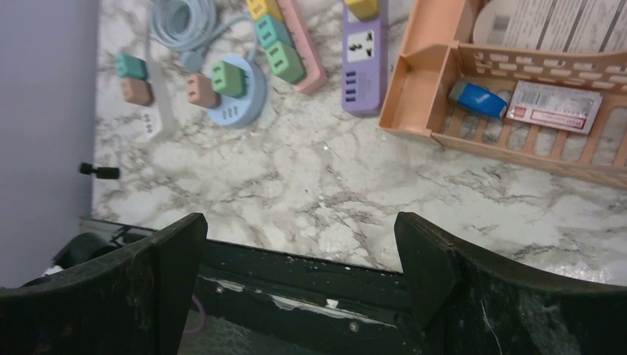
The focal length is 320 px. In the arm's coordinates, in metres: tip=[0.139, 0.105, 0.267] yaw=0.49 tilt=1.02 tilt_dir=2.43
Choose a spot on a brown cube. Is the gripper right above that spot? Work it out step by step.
Brown cube: pixel (203, 96)
Where the gripper would land: (421, 203)
Gap right in the image ≈ -0.292 m
Gap up in the image ≈ 0.157 m
Image right, in the arm's axes = (cos(yaw), sin(yaw)) = (cos(0.49), sin(0.49)) = (0.882, 0.471)
Image up, in the arm's axes = (-sin(yaw), cos(yaw)) = (-0.471, 0.882)
Move = gap right × image right + gap up × image up = -0.292 × (0.882, 0.471) + 0.157 × (-0.471, 0.882) = (-0.331, 0.001) m
Goal = tip + move = (0.139, 0.105) + (-0.331, 0.001) = (-0.192, 0.106) m
Distance to move = √((-0.331)² + 0.001²) = 0.331 m
Lined up (within 0.02 m)? 0.331 ≥ 0.02, so no
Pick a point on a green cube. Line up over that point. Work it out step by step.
Green cube: pixel (227, 74)
Where the gripper would land: (421, 203)
Gap right in the image ≈ -0.240 m
Gap up in the image ≈ 0.179 m
Image right, in the arm's axes = (cos(yaw), sin(yaw)) = (cos(0.49), sin(0.49)) = (0.882, 0.471)
Image up, in the arm's axes = (-sin(yaw), cos(yaw)) = (-0.471, 0.882)
Move = gap right × image right + gap up × image up = -0.240 × (0.882, 0.471) + 0.179 × (-0.471, 0.882) = (-0.296, 0.045) m
Goal = tip + move = (0.139, 0.105) + (-0.296, 0.045) = (-0.157, 0.150) m
Distance to move = √((-0.296)² + 0.045²) = 0.299 m
Already lined up (within 0.02 m)? 0.299 ≥ 0.02, so no
